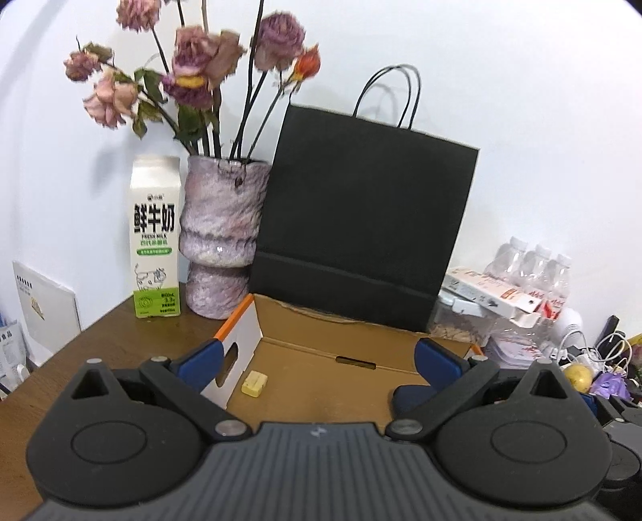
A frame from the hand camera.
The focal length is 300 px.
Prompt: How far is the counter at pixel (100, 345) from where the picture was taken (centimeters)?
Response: It's 31.3 cm away.

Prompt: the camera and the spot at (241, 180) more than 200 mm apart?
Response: yes

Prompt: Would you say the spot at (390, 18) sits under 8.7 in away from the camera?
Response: no

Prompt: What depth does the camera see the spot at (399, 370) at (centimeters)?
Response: 41.0 cm from the camera.

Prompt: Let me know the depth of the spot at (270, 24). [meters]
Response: About 0.234 m from the camera.

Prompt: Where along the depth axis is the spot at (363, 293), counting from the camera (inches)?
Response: It's 15.6 in away.

